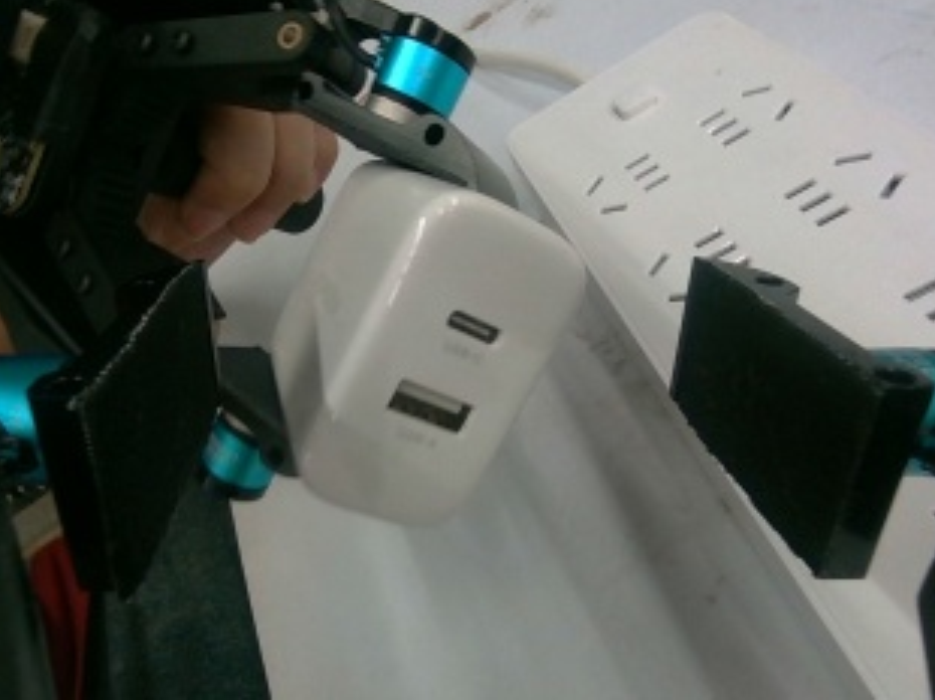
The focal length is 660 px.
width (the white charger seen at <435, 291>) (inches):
2.0
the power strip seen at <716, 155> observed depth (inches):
7.5
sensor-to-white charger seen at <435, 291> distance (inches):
4.3
